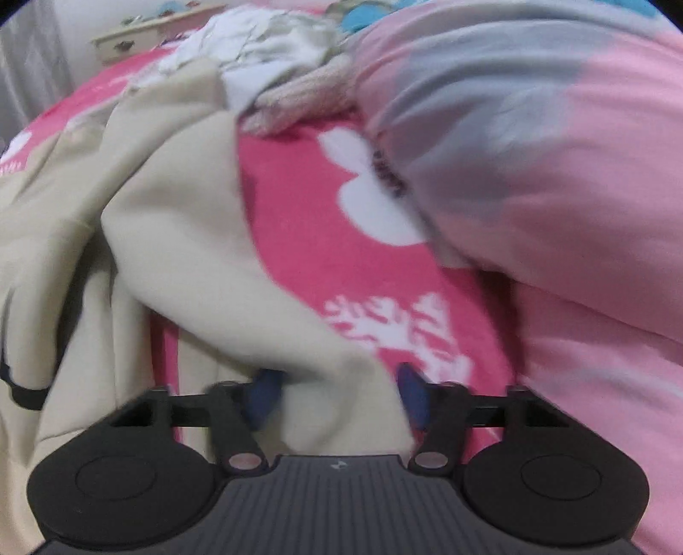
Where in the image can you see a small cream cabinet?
[141, 36]

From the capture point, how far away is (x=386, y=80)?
0.684 feet

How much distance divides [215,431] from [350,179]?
253mm

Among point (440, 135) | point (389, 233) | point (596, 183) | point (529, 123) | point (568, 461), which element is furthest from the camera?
point (389, 233)

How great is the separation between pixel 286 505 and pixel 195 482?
1.8 cm

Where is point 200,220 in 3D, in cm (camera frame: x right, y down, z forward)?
(-7.5, -3.9, 15.6)

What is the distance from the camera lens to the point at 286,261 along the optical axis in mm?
214

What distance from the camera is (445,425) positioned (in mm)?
69

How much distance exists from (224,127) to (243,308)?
14.5 centimetres

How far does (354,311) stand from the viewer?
0.650 ft

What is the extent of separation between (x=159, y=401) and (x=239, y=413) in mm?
24

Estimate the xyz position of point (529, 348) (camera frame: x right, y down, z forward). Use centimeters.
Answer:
(10.9, 3.2, 15.9)

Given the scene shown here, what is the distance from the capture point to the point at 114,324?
0.129 metres

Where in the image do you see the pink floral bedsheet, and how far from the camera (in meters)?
(325, 239), 0.231 meters

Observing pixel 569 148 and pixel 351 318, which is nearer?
pixel 569 148

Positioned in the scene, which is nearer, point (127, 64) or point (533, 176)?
point (533, 176)

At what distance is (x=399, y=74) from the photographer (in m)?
0.191

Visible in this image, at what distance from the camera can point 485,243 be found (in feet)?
0.571

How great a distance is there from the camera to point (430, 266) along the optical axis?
0.722 feet
